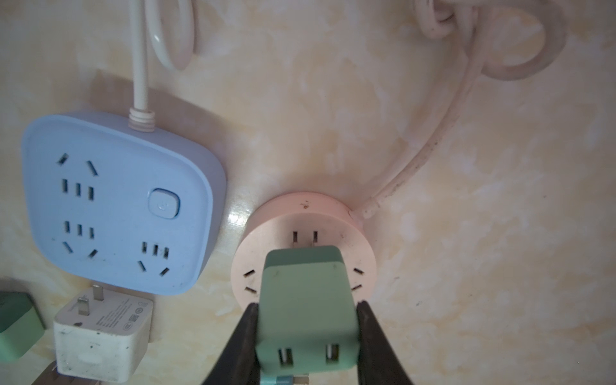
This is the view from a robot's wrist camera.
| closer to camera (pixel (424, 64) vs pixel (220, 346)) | pixel (424, 64) |
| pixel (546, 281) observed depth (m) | 0.199 |
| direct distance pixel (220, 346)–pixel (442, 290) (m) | 0.217 |
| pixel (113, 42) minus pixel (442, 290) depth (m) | -0.078 |
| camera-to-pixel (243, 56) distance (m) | 0.123 |
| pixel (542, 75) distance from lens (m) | 0.134 |
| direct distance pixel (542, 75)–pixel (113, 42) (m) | 0.254 |
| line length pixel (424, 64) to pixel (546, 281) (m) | 0.223 |
